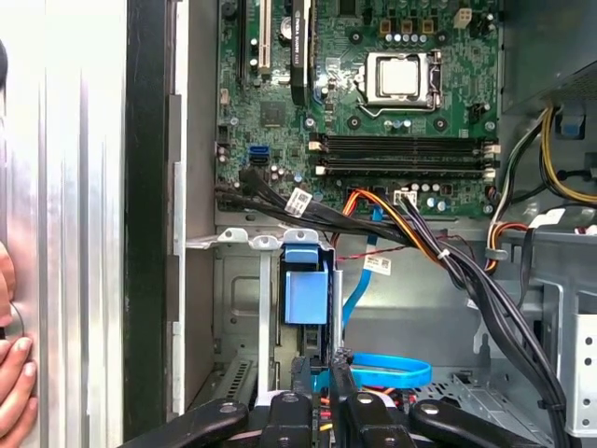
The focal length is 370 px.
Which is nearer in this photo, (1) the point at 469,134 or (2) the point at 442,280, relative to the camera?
(1) the point at 469,134

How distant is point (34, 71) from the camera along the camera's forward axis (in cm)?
34.6

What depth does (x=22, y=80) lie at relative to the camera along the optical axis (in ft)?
1.136

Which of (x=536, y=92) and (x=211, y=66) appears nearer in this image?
(x=536, y=92)

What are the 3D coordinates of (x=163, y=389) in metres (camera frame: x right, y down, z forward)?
(-0.063, 0.075, 0.172)

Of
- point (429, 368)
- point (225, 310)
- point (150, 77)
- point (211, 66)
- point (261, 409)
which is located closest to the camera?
point (261, 409)

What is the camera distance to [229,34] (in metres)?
0.323

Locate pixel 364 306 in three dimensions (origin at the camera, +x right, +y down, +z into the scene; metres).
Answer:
(0.062, 0.072, 0.343)

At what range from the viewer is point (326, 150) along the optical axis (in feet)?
1.022

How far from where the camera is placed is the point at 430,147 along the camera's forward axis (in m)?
0.314

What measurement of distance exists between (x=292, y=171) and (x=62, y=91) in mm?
233

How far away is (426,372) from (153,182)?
0.584 ft

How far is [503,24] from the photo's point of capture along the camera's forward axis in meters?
0.326

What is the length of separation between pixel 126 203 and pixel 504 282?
26.6cm

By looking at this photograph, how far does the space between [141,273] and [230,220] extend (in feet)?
0.546

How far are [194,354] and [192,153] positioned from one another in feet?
0.482

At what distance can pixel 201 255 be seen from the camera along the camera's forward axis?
0.300 metres

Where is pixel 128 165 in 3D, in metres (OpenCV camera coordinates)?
(-0.077, -0.029, 0.168)

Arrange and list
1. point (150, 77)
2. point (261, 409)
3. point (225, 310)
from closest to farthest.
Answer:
point (261, 409) → point (150, 77) → point (225, 310)

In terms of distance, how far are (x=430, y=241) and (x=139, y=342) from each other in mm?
201

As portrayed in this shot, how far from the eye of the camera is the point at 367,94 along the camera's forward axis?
318 mm

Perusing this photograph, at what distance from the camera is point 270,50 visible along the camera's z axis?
12.40 inches

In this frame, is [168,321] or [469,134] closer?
[168,321]
